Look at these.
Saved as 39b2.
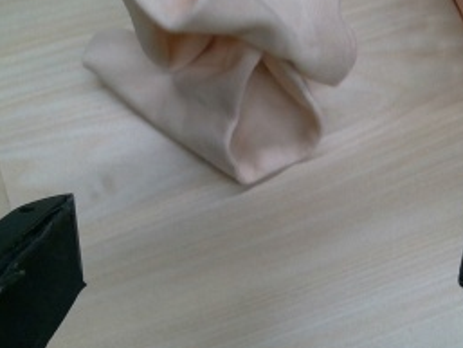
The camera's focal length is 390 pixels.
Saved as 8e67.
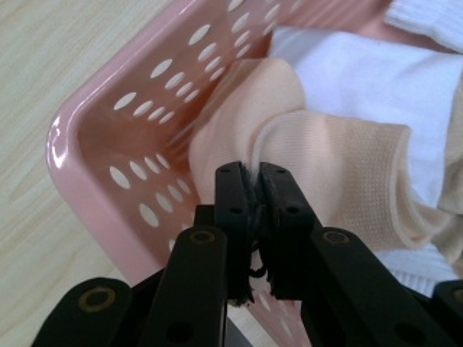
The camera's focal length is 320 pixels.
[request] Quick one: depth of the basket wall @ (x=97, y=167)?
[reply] 91 millimeters.
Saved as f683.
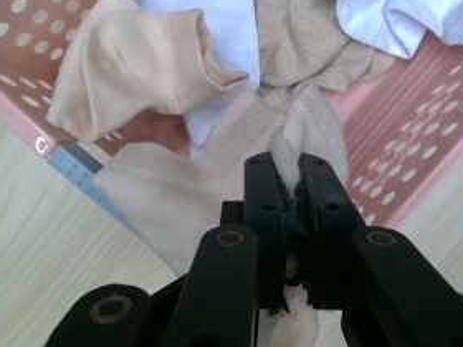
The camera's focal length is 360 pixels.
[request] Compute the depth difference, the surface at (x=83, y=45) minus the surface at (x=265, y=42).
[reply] -37 millimeters.
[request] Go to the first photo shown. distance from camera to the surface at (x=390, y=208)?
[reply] 192 millimeters.
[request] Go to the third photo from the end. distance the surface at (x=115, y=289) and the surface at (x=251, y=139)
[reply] 96 millimeters.
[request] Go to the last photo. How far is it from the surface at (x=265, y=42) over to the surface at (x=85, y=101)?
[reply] 111 millimeters.
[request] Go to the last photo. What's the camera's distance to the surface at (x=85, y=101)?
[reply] 183 millimeters.
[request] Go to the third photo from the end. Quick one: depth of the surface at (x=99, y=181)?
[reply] 191 millimeters.
